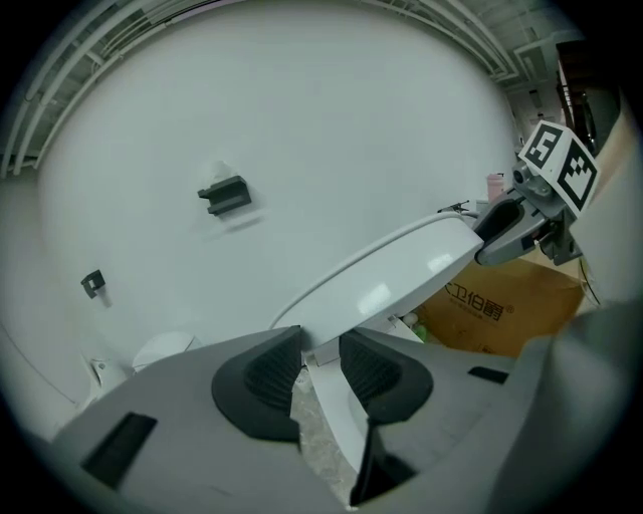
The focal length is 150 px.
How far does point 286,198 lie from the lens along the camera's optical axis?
60.1cm

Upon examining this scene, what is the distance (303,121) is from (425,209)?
791 millimetres

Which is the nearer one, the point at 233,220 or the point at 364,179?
the point at 233,220

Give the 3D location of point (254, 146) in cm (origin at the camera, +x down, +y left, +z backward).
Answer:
(-44.4, 27.0, -51.2)

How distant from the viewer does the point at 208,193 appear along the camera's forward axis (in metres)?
0.452

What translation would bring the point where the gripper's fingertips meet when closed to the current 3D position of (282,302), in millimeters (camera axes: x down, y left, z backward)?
(186, 197, -610)

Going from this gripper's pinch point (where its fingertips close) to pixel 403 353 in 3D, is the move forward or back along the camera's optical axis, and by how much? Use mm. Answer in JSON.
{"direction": "back", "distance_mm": 51}

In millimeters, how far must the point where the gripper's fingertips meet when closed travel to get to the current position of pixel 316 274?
614

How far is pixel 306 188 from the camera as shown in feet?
1.993

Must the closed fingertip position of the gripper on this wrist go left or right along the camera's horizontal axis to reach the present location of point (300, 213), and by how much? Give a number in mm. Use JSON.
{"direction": "left", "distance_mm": 94}

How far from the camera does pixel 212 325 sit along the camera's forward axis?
2.178 feet

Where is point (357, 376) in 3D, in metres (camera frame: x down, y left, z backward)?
(0.084, -0.025, -0.085)

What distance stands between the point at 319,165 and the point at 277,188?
20.5 centimetres

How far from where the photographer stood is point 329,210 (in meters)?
0.653

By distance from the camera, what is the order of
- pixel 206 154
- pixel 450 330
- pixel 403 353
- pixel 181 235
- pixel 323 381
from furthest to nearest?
pixel 450 330, pixel 181 235, pixel 206 154, pixel 323 381, pixel 403 353

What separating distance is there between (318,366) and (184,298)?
71.7cm

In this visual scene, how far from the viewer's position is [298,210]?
0.625 meters

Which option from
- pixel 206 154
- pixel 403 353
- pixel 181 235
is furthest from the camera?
pixel 181 235

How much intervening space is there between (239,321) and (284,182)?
2.339ft

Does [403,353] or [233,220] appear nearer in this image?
[403,353]

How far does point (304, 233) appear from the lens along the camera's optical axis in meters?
0.657

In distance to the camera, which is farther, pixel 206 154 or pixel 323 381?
pixel 206 154

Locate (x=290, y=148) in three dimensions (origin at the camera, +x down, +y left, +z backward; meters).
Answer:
(-0.443, 0.125, -0.547)

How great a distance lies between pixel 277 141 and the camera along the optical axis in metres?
0.527

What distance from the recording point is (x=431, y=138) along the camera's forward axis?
0.662 metres

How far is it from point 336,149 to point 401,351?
734 millimetres

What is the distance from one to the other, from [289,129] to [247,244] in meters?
0.527
